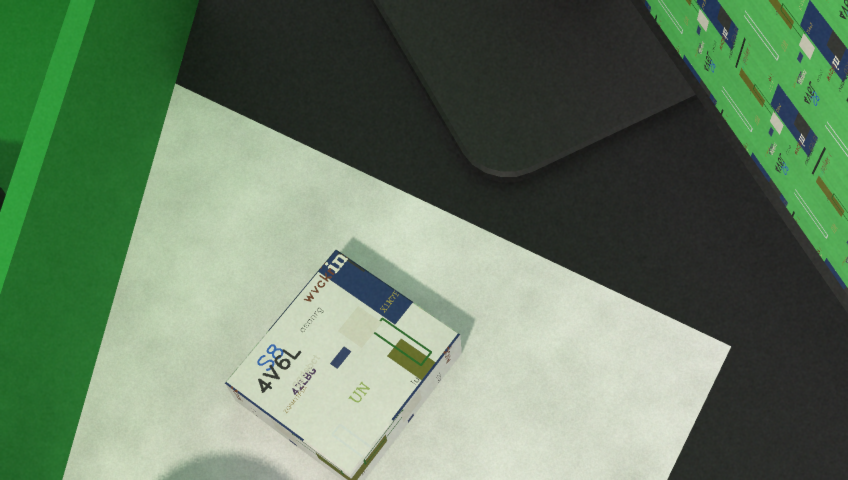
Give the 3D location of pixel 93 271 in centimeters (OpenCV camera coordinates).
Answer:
(-15.5, 1.5, 60.3)

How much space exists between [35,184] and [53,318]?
6.8 centimetres

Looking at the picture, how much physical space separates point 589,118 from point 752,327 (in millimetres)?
132

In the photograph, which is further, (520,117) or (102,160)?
(520,117)

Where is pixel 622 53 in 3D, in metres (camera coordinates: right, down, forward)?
(0.103, -0.097, 0.667)

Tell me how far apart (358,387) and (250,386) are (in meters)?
0.049

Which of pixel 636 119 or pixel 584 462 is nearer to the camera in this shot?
pixel 584 462

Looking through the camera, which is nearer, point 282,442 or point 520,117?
point 282,442

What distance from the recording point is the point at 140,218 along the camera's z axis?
65.3 centimetres

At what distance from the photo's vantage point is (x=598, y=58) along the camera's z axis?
0.667m

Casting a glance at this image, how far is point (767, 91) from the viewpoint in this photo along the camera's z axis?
1.596 feet

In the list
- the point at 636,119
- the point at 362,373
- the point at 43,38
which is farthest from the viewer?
the point at 43,38

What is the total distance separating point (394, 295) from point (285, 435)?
0.082 m

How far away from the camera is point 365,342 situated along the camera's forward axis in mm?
589

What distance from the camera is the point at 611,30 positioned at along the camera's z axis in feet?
2.210

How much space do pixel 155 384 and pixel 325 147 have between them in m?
0.149

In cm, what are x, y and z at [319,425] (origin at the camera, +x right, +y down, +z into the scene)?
(-4.7, 8.3, 57.3)

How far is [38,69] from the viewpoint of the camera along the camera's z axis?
69.0 cm

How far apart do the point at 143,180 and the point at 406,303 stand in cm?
15.9

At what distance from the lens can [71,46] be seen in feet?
1.819

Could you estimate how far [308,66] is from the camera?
68.6cm

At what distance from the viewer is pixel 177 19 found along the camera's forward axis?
67.6cm

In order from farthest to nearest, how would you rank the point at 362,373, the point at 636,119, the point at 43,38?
the point at 43,38
the point at 636,119
the point at 362,373
